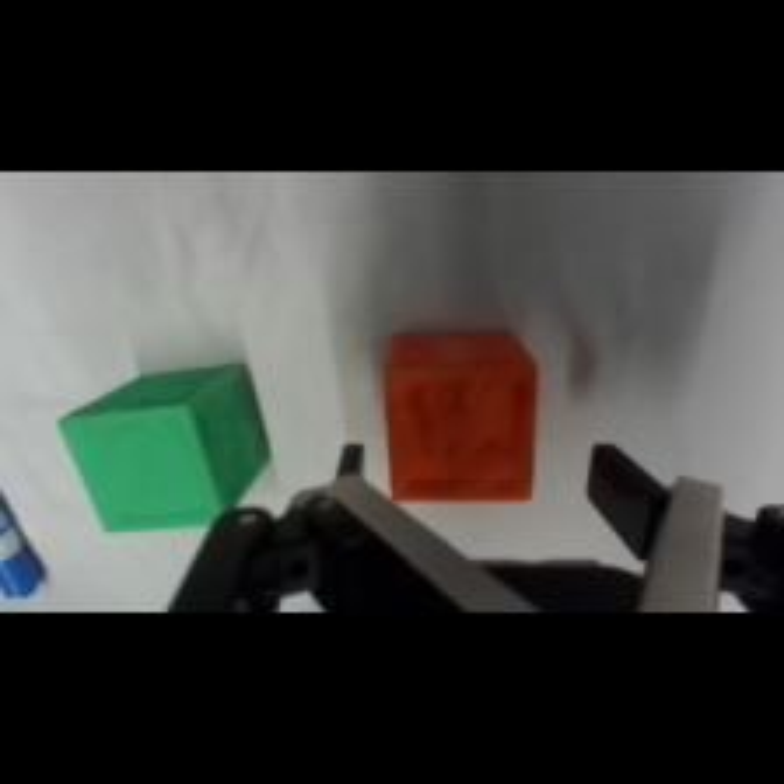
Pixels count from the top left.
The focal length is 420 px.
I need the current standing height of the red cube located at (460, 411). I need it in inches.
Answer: 2.2
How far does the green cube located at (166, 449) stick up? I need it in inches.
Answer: 2.0
